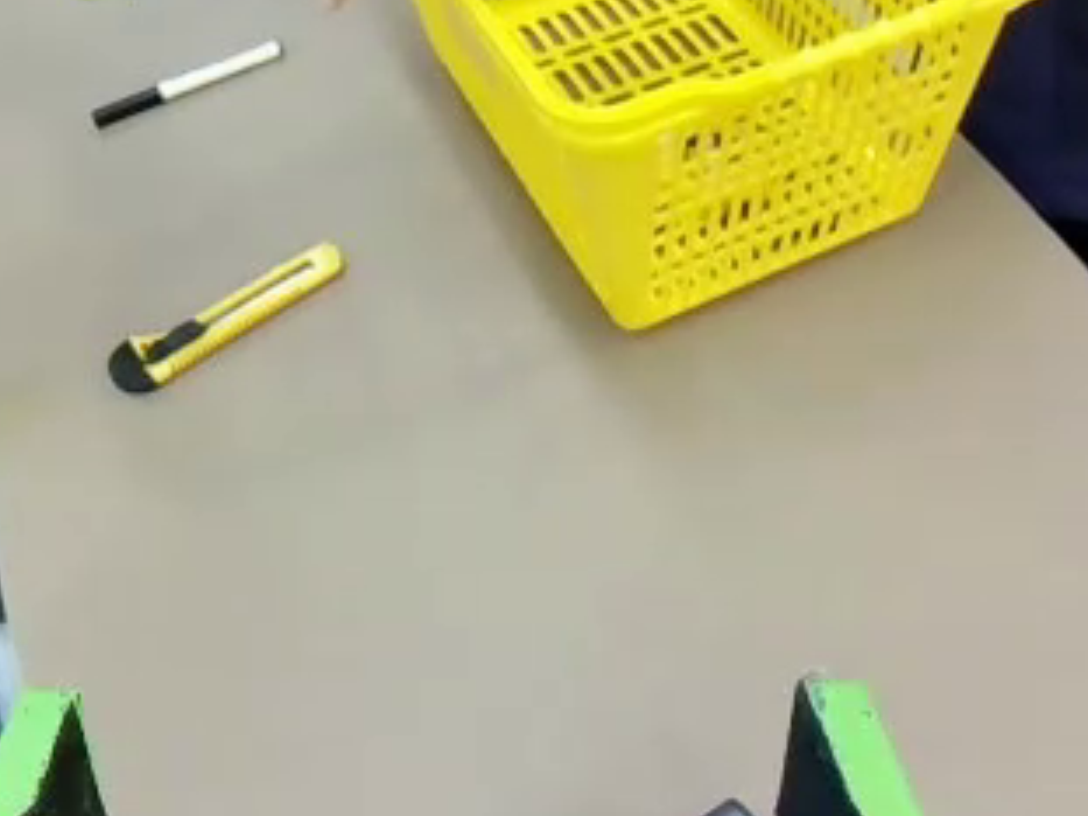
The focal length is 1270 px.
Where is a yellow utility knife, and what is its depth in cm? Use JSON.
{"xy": [152, 358], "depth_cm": 68.7}
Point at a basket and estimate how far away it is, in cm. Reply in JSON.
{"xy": [655, 103], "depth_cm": 48.5}
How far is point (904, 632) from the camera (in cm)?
53.0
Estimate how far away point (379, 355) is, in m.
0.68
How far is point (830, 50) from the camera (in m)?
0.50
